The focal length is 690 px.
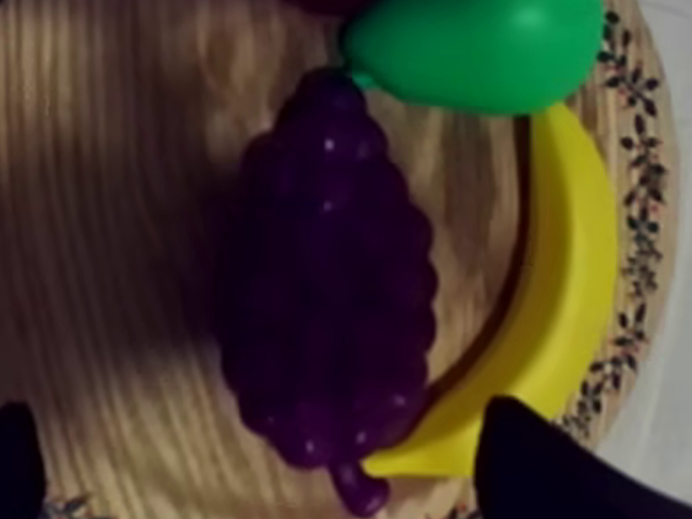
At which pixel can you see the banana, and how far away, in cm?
[565, 273], 21.9 cm

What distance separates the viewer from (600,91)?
238 millimetres

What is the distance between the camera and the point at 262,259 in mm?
170

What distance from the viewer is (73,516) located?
0.193m

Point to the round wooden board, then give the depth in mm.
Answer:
(82, 202), 181 mm

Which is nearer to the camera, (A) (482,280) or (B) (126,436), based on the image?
(B) (126,436)

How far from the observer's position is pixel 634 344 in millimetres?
272

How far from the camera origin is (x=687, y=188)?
0.271 m

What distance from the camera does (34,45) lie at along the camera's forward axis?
0.548 ft

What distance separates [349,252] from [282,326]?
0.082ft

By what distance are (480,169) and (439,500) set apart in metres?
0.116

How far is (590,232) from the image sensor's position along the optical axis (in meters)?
0.220

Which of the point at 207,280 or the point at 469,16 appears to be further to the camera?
the point at 207,280

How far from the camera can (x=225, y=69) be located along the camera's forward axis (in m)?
0.186

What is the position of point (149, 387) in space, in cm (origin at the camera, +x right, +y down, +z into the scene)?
(-5.7, 3.7, 19.4)

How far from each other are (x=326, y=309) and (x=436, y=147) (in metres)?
0.076

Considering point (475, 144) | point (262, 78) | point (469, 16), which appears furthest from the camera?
point (475, 144)

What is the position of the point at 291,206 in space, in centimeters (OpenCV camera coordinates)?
(-1.3, -1.3, 16.8)

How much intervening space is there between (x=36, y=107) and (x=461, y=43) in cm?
11.4
